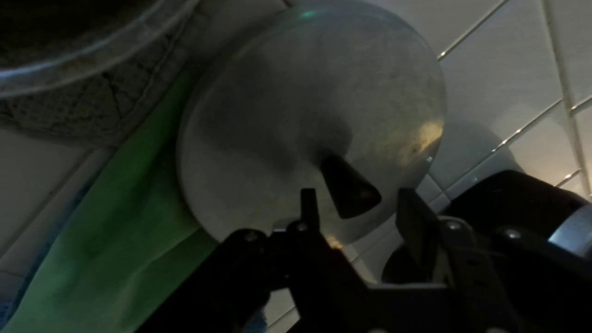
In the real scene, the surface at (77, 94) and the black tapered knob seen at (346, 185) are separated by 12.2 centimetres, point to point.
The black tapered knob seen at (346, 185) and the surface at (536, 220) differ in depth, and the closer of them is the black tapered knob seen at (346, 185).
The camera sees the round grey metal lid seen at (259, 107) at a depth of 15.3 centimetres.
